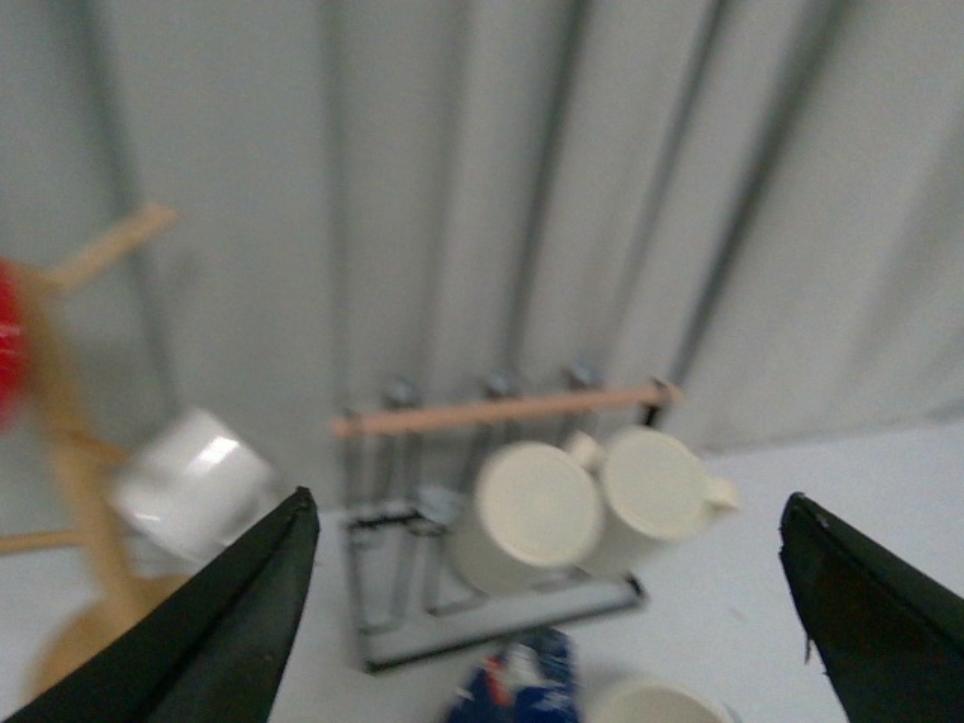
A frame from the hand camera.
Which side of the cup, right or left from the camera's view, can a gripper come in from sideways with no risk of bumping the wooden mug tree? right
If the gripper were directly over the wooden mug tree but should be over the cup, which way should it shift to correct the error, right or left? right
